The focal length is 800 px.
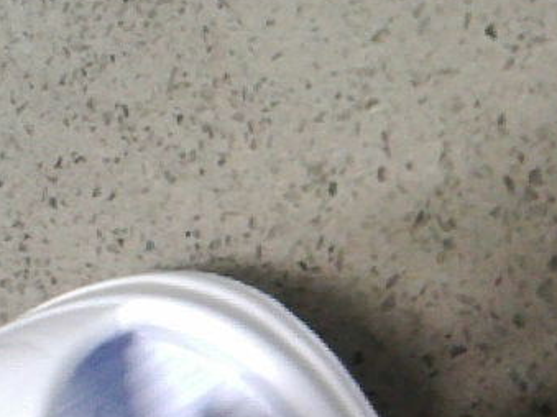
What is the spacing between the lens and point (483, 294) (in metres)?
0.137

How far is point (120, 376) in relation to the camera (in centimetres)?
14.1

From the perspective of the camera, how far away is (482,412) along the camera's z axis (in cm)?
13.1

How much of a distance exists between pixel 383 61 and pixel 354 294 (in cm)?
4.7

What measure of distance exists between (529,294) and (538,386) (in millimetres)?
16

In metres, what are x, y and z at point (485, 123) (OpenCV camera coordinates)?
(0.038, -0.016, 0.145)

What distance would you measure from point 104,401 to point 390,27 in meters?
0.089

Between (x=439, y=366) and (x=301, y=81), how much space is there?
0.067 meters

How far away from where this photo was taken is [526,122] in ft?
0.465

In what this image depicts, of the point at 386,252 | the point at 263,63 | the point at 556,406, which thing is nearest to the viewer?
the point at 556,406

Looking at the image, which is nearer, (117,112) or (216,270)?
(216,270)

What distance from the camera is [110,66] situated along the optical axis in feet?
0.644

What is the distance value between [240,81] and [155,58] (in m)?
0.025

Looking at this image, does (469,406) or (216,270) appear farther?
(216,270)

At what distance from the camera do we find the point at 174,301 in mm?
140

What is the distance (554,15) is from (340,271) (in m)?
0.061

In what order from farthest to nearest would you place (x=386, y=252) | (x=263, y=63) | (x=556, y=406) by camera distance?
(x=263, y=63) → (x=386, y=252) → (x=556, y=406)

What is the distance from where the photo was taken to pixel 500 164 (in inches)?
5.58

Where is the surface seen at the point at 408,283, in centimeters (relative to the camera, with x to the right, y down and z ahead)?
(2.4, 1.4, 14.4)

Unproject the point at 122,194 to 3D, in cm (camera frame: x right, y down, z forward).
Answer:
(-3.4, -0.3, 18.4)

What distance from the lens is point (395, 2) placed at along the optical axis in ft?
0.533

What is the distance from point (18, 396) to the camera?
0.441 feet

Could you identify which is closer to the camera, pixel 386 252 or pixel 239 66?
pixel 386 252
